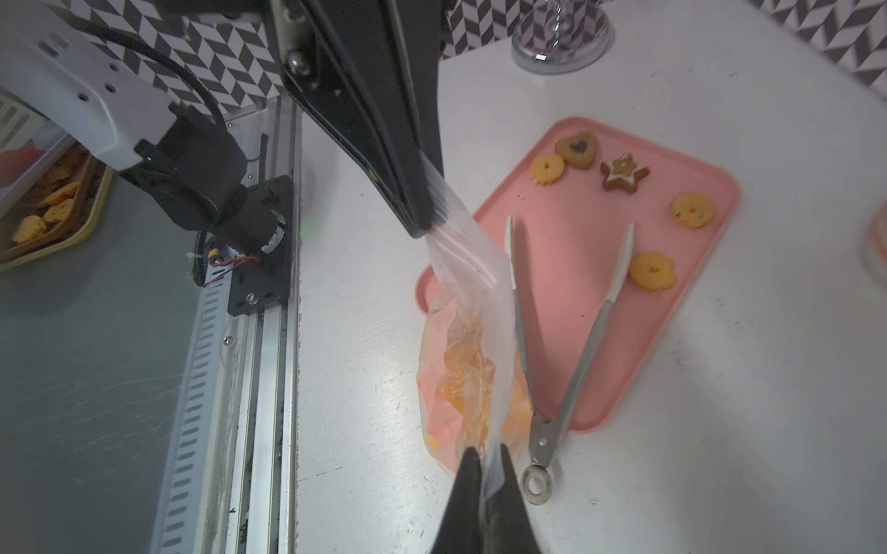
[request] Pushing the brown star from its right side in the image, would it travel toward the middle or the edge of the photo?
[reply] the middle
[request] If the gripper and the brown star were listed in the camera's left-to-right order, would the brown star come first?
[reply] no
